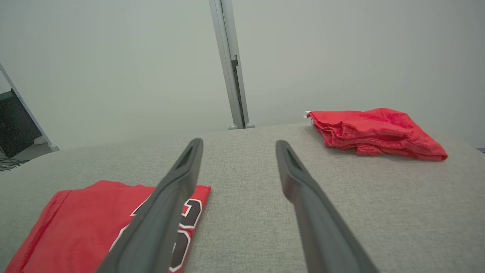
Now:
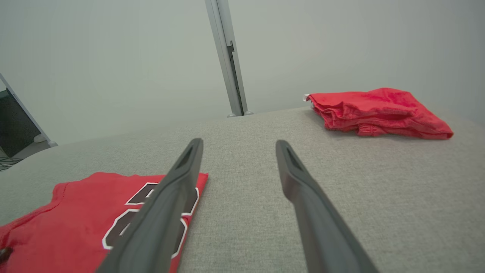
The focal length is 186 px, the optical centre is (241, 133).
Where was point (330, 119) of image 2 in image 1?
[330, 137]
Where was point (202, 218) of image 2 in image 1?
[204, 231]
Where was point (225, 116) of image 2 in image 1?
[226, 127]
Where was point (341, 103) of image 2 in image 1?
[341, 123]
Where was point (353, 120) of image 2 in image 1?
[352, 139]
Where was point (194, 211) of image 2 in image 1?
[197, 224]
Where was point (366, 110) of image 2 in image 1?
[364, 131]
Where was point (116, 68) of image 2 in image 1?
[123, 76]
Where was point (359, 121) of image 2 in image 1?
[357, 141]
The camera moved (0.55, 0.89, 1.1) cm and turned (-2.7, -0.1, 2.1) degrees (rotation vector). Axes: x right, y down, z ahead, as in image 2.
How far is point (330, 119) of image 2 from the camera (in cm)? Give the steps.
Same point in image 1: (330, 137)
Lens distortion: small
With the camera's turn undone = (330, 137) rotated by (2.7, 0.1, -2.1) degrees = (330, 125)
Parallax in y = 125 - 119 = 6 px, too small to triangulate
Depth ≈ 29.2 cm
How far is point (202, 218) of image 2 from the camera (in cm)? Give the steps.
Same point in image 1: (204, 231)
Lens distortion: small
With the camera's turn undone = (204, 231) rotated by (2.7, 0.1, -2.1) degrees = (209, 221)
Parallax in x = 209 - 202 = 7 px, too small to triangulate
Depth ≈ 20.4 cm
